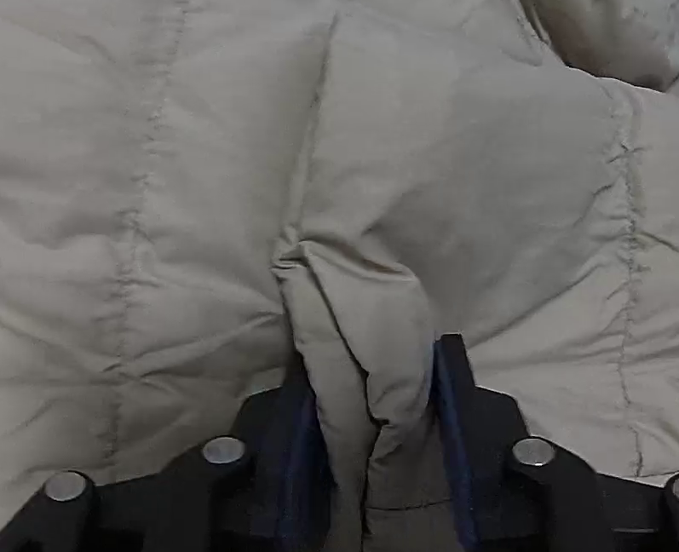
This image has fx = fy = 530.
- Please tell me the depth of point 407,80 as seen from the camera. Give it in cm.
- 11.0 cm
- Please tell me the depth of point 359,317 as seen from the camera. Give it in cm.
- 10.6 cm
- Please tell me the depth of point 587,443 as seen from the camera. Give it in cm.
- 12.2 cm
- Please tell me the depth of point 612,301 as seen from the camera. Give it in cm.
- 12.7 cm
- Please tell me the depth of point 188,539 as seen from the camera. Give it in cm.
- 6.3 cm
